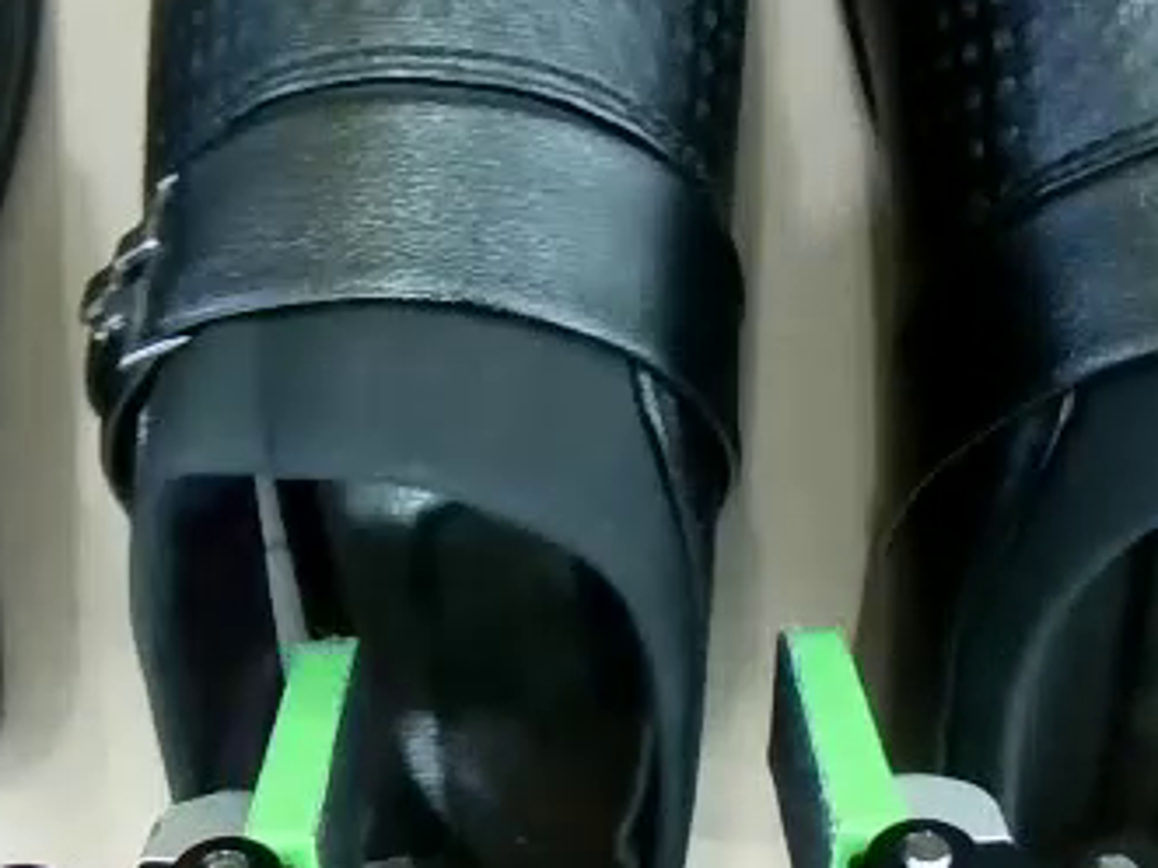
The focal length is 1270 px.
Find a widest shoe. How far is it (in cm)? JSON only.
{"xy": [421, 309], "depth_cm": 11.7}
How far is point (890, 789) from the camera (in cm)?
11.0
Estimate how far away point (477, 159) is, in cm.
12.4
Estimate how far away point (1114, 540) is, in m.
0.120
